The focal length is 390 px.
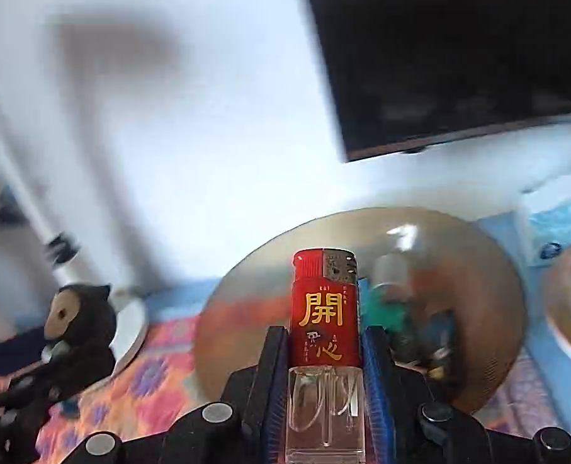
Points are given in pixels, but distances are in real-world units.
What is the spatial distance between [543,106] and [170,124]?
0.387 m

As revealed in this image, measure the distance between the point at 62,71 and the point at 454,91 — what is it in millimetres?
430

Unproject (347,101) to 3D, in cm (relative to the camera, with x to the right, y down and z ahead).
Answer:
(4.8, -10.6, 29.8)

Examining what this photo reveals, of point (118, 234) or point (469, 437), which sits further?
point (118, 234)

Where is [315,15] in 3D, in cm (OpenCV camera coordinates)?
(2.0, -16.6, 26.4)

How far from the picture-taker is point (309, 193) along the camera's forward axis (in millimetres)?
454

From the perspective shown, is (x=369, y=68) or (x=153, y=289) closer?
(x=369, y=68)

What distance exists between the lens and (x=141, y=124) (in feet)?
1.377

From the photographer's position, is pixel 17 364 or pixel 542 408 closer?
pixel 17 364

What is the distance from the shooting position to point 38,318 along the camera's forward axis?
579 millimetres

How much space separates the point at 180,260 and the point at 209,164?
0.147 meters

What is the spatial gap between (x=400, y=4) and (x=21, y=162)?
41.8cm

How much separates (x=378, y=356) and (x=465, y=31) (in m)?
0.278

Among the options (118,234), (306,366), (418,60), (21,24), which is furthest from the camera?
(118,234)

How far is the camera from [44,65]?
0.381 metres

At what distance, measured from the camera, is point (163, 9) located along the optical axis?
13.75 inches

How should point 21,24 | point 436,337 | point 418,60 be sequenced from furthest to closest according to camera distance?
point 21,24, point 436,337, point 418,60

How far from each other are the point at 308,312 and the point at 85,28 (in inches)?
16.82

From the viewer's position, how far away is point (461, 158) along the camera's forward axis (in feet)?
1.360

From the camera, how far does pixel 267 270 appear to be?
1.295 feet

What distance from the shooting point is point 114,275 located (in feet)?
1.764

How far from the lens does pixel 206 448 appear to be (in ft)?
0.215

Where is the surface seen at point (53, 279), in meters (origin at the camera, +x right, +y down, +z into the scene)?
(-0.381, 0.075, 0.549)
